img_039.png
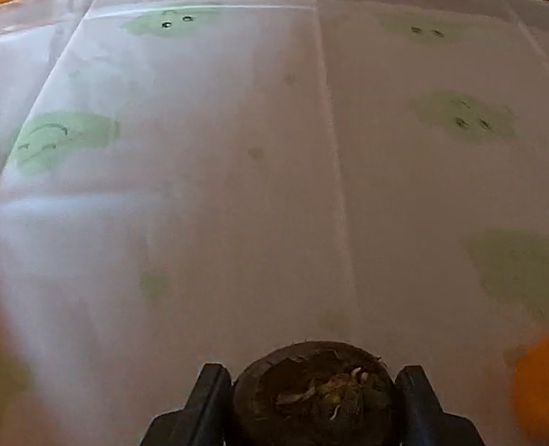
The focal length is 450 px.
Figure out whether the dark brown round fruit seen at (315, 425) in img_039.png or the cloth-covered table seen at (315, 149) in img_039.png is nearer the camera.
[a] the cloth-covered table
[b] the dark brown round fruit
b
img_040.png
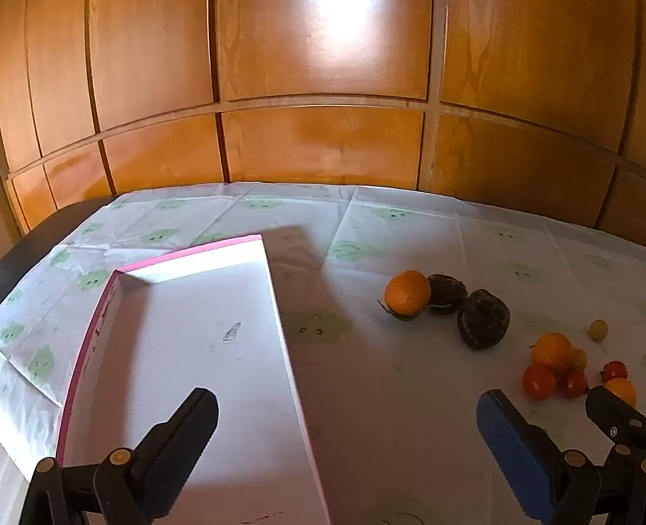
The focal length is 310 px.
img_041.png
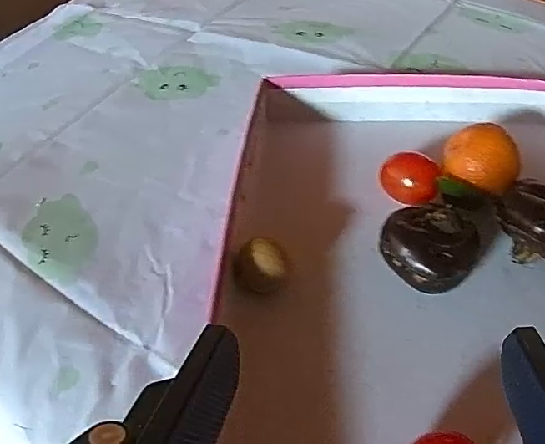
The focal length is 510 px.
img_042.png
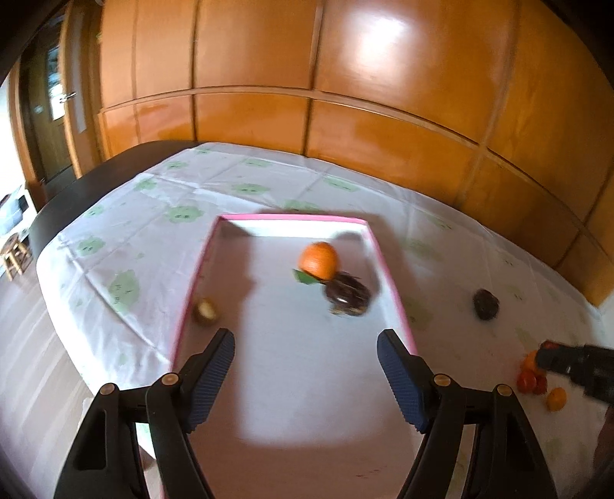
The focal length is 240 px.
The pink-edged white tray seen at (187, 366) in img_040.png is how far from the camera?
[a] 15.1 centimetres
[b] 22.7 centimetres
b
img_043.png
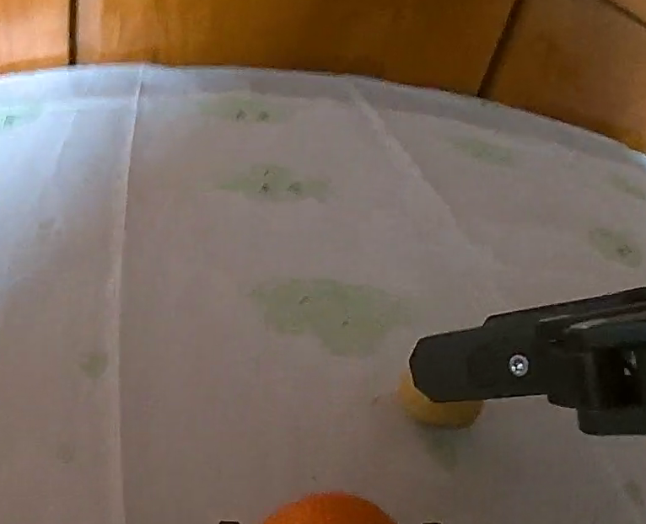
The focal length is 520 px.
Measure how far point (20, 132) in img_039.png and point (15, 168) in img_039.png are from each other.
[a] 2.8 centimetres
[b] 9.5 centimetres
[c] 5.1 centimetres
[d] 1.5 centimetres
a
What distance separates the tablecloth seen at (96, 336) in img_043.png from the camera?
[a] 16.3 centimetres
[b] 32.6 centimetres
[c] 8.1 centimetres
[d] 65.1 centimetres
a
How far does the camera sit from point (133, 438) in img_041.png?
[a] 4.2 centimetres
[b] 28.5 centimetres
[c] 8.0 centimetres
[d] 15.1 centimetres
c
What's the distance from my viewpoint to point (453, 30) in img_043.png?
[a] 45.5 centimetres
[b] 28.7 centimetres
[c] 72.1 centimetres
a
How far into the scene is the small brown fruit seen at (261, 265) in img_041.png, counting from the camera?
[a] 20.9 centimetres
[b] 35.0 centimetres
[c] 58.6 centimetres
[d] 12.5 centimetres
a
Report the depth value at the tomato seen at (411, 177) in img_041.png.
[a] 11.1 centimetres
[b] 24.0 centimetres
b
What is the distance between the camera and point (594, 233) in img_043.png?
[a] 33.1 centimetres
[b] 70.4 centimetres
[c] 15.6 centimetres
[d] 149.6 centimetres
a
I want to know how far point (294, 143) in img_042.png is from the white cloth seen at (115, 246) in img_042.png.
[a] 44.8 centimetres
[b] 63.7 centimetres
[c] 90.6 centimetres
a
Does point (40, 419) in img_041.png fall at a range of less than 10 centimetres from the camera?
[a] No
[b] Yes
a
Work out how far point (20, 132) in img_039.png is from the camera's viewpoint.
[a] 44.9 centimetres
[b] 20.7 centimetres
b
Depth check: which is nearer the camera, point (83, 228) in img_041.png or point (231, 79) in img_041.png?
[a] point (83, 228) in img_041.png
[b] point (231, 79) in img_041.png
a
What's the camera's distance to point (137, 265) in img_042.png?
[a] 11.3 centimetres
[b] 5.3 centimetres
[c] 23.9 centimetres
c
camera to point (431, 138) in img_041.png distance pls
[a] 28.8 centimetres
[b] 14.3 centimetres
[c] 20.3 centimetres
a
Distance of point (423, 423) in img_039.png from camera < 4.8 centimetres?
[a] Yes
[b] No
b
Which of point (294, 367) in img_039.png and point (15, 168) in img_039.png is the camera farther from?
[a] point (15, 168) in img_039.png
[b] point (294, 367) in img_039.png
a
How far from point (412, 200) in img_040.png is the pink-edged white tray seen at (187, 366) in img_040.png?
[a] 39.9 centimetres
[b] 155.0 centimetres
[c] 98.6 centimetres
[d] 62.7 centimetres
a
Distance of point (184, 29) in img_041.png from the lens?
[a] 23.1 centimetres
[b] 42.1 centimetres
b
